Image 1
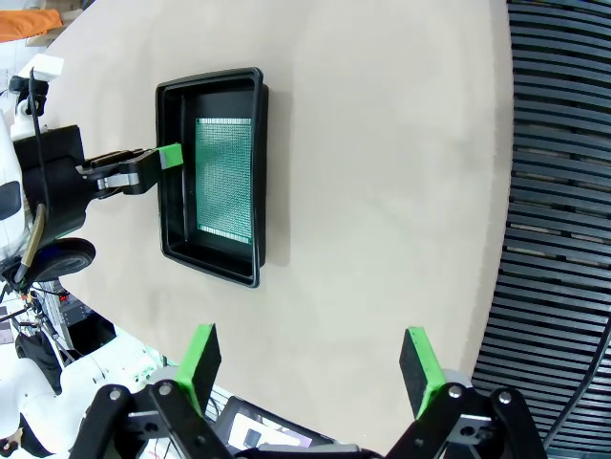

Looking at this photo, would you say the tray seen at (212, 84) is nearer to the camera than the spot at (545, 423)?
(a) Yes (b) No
(b) No
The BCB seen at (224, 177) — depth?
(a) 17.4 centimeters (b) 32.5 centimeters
(b) 32.5 centimeters
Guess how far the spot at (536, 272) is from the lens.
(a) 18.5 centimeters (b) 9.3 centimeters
(a) 18.5 centimeters
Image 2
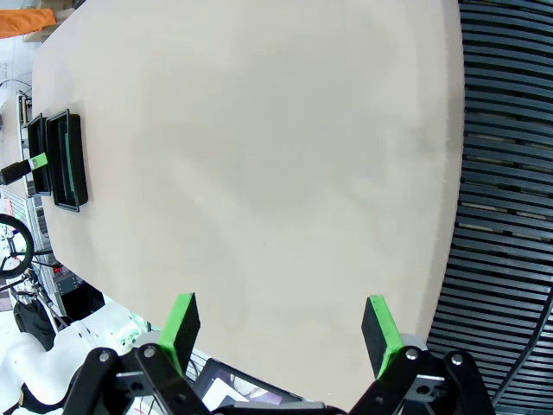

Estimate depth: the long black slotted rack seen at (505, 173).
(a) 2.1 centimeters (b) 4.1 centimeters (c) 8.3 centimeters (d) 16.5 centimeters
(d) 16.5 centimeters
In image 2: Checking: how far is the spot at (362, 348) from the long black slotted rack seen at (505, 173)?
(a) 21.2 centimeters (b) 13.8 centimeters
(a) 21.2 centimeters
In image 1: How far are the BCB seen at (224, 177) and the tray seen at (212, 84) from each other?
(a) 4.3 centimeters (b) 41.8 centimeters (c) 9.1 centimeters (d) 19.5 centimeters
(c) 9.1 centimeters
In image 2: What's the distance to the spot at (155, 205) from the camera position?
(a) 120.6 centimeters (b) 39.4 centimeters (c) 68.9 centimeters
(b) 39.4 centimeters
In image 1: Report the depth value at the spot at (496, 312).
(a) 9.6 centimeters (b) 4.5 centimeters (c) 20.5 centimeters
(c) 20.5 centimeters
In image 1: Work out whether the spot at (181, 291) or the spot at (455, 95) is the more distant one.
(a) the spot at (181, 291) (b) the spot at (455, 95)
(a) the spot at (181, 291)
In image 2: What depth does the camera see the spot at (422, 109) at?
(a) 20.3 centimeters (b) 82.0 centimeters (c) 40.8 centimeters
(a) 20.3 centimeters
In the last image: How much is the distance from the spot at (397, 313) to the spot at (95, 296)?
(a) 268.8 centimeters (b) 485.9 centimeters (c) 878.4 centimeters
(a) 268.8 centimeters
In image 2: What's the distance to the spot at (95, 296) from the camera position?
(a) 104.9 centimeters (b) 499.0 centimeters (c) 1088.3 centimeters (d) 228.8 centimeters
(d) 228.8 centimeters
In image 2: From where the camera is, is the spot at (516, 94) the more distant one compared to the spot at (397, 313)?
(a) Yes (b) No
(b) No
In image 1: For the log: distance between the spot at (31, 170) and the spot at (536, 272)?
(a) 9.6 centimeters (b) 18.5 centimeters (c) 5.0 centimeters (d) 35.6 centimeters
(d) 35.6 centimeters
